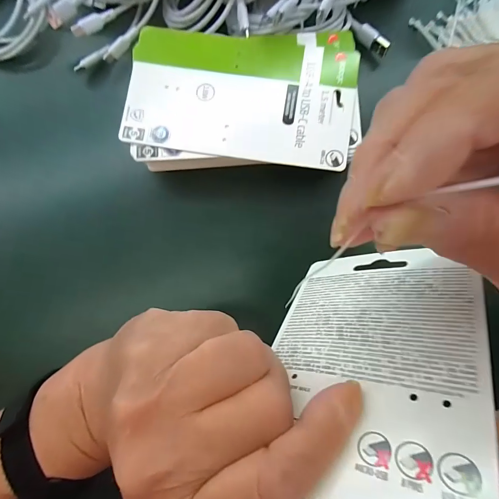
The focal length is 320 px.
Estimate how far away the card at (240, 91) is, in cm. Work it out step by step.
Endpoints: (129, 82), (357, 102)
Physical size ≈ 18.3 cm
Size in the image = √((357 - 129)² + (102 - 82)²) = 229 px
Distance from the camera = focal length × physical size / size in the image = 320 × 18.3 / 229 = 25.6 cm
